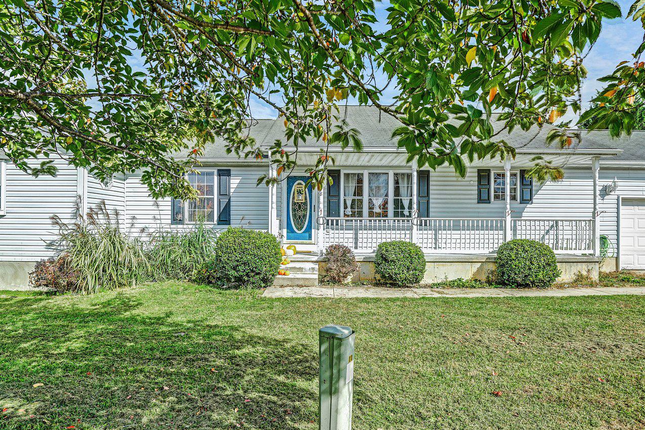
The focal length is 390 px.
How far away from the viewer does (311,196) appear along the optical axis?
12.6 meters

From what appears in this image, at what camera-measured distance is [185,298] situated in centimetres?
845

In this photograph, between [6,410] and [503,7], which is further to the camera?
[6,410]

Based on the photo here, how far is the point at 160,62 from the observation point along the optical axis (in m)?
4.20

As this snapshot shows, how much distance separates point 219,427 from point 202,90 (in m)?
3.41

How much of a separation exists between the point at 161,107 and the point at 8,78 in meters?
1.36

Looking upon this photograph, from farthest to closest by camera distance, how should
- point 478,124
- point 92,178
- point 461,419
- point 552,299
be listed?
point 92,178
point 552,299
point 461,419
point 478,124

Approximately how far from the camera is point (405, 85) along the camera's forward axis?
99.3 inches

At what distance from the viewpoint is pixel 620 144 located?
14388 mm

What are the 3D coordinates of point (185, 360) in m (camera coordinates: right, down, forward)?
(-1.69, 1.79, 4.82)

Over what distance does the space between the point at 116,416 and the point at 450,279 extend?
914 centimetres

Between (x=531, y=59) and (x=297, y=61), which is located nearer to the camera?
(x=531, y=59)

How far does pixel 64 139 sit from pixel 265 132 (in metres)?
10.6

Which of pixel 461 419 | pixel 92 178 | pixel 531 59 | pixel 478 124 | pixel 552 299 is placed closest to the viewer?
pixel 478 124

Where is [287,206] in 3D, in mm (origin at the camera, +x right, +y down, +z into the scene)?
(-1149, -289, 12701)

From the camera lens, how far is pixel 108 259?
9414 mm

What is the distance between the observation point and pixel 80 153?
4.33m

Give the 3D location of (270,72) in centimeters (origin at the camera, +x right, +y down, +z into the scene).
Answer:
(-40, -109, 301)

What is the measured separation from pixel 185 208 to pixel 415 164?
7.39 m

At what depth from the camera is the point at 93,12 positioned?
368 centimetres

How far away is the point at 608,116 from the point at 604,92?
181 millimetres

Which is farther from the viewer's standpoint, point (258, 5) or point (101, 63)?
point (101, 63)

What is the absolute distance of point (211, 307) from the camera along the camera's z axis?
7680 mm
